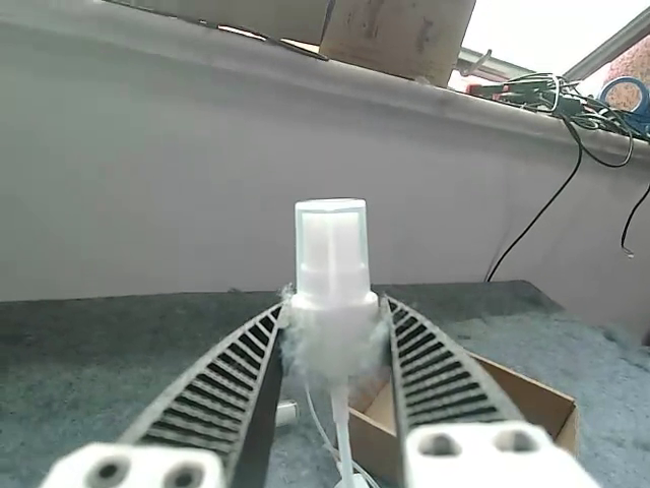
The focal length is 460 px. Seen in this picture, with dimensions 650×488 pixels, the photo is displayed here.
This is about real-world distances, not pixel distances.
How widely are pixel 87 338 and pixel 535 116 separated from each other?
0.576m

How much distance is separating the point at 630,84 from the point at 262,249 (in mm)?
638

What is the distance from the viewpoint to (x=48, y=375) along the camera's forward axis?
0.359 metres

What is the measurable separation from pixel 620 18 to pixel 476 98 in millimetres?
720

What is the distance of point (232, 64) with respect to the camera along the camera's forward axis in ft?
1.403

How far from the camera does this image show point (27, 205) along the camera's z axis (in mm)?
407

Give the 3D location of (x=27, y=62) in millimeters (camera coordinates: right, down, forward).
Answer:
(-239, -146, 367)

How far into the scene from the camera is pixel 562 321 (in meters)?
0.659

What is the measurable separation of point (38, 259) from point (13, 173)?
8.3 centimetres

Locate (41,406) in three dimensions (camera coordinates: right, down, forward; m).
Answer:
(-0.203, 0.116, 0.328)

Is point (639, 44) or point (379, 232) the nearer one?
point (379, 232)

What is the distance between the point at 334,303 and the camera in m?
0.114

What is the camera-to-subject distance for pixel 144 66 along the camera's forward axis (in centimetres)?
40.4

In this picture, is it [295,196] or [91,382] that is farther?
[295,196]

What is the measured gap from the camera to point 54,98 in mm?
385

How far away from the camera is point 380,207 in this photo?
1.907 ft

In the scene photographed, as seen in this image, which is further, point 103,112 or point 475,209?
point 475,209

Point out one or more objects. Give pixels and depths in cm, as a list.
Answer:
- pale wall [152, 184]: 44.8 cm
- blue tape roll [631, 95]: 72.0 cm
